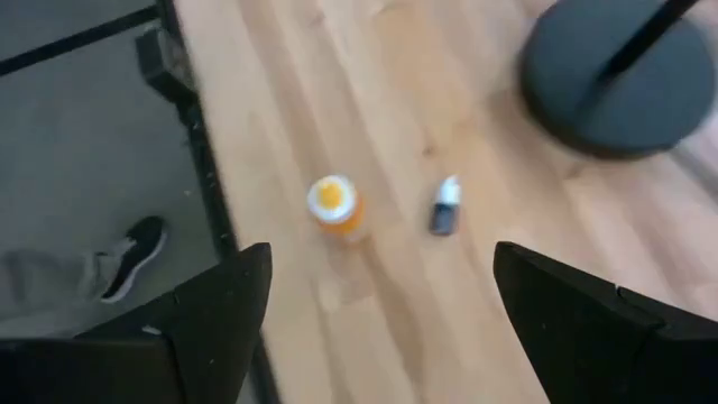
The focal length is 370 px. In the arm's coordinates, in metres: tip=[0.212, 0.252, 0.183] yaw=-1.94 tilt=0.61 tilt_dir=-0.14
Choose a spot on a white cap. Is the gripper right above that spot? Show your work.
White cap: at (332, 192)
Spot straight below the gripper: (408, 276)
Error right in the image ≈ -0.040 m
Error up in the image ≈ 0.046 m
Image right, in the arm's axes = (cos(yaw), sin(yaw)) = (cos(-1.94), sin(-1.94)) = (-0.361, -0.933)
Image up, in the arm's axes = (-sin(yaw), cos(yaw)) = (0.933, -0.361)
Move = error right · image right + error up · image up = -0.040 · (-0.361, -0.933) + 0.046 · (0.933, -0.361) = (0.057, 0.021) m
Goal = tip + move = (0.212, 0.252) + (0.057, 0.021) = (0.269, 0.273) m
Distance to move = √(0.057² + 0.021²) = 0.061 m
Lined up (within 0.02 m)? 0.061 ≥ 0.02, so no
